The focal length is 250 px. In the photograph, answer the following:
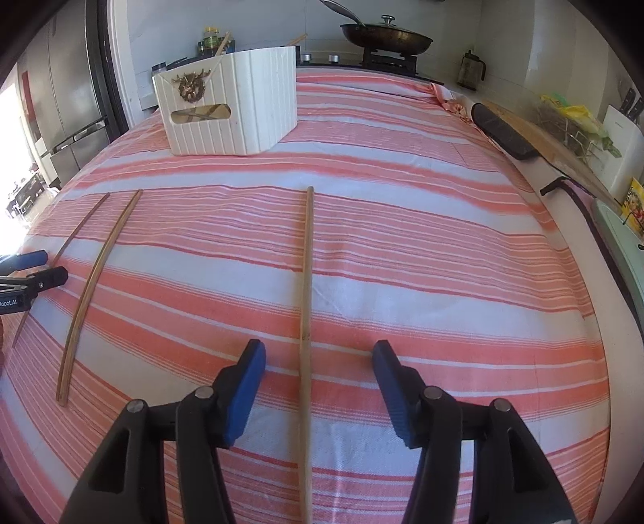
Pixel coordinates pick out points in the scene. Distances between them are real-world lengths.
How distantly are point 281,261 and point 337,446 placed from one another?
0.112m

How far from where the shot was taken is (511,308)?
132mm

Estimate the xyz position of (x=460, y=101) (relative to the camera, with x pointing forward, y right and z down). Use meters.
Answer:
(0.415, 0.350, -0.435)

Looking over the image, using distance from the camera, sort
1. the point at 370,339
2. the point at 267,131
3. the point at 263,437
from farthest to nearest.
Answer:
the point at 267,131 → the point at 370,339 → the point at 263,437

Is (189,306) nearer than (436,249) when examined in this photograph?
Yes

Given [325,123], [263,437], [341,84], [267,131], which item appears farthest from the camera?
[341,84]

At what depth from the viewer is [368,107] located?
1.210 feet

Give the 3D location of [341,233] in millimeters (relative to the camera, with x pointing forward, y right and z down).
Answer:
(171, 17, -32)

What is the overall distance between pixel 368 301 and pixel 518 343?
10.8 cm

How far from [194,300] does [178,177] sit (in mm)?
172

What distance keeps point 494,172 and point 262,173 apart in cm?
27.8

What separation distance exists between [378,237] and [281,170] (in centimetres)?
11.9

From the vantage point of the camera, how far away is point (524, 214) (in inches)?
7.29

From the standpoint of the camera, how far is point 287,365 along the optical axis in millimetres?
117

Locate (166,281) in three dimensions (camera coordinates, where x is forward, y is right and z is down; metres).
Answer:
(0.145, -0.102, 0.002)

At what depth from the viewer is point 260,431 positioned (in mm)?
97

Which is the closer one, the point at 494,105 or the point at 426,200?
the point at 426,200

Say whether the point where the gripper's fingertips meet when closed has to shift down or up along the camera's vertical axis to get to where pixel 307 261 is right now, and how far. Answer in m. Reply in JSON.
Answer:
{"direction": "up", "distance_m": 0.047}

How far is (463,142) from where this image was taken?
29.0cm

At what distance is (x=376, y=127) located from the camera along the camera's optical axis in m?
0.295

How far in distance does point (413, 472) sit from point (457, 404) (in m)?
0.052

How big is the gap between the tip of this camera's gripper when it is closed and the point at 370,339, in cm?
2.7

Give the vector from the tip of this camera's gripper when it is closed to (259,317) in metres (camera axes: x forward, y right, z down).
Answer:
(0.004, -0.033, -0.015)

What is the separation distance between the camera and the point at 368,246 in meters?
0.164

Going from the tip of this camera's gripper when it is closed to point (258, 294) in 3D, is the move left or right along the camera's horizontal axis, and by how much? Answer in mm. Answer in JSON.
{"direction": "left", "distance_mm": 36}

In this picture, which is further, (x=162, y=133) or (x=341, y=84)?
(x=341, y=84)

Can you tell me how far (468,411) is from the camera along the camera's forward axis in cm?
6.5
